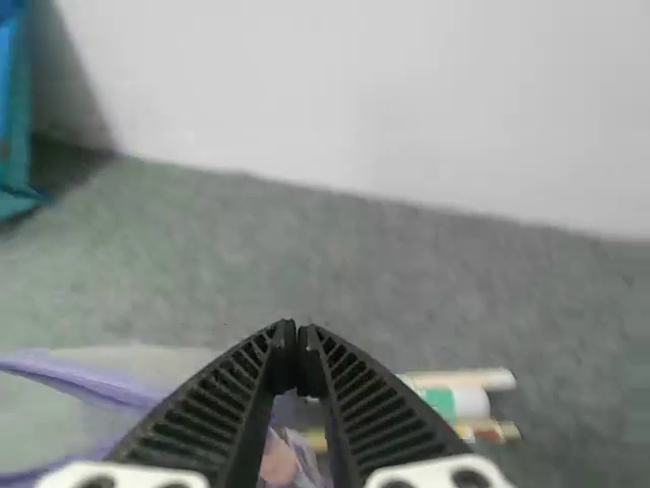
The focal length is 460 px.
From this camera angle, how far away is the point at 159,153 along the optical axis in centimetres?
54.4

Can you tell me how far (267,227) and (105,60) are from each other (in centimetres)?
24.9

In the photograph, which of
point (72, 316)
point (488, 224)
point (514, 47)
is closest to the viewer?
point (514, 47)

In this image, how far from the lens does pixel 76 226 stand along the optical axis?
476 mm

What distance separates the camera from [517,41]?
34.0 cm

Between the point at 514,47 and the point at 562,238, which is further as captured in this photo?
the point at 562,238

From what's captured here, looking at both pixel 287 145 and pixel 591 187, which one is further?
pixel 287 145

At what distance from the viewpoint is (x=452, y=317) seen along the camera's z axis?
36.6 cm

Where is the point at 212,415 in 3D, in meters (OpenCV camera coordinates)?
(-0.024, 0.033, 0.089)

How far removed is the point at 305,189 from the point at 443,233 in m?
0.155

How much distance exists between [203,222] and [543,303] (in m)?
0.324

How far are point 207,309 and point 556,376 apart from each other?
274 mm

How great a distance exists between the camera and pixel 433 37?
1.172 feet

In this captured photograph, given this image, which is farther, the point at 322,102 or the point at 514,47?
the point at 322,102

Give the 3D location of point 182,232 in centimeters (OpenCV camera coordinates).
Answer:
(-15.3, -1.2, 45.8)

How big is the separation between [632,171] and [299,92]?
0.960 ft

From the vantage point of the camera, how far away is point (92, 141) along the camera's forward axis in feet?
1.877

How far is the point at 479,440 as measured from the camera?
11.75 inches

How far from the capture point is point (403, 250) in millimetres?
420

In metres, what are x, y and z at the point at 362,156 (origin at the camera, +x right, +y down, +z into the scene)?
(0.026, -0.087, 0.452)

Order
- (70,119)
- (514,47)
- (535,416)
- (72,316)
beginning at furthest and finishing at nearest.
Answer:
(70,119)
(72,316)
(514,47)
(535,416)

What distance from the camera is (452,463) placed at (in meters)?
0.074

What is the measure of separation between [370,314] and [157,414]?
11.54 inches
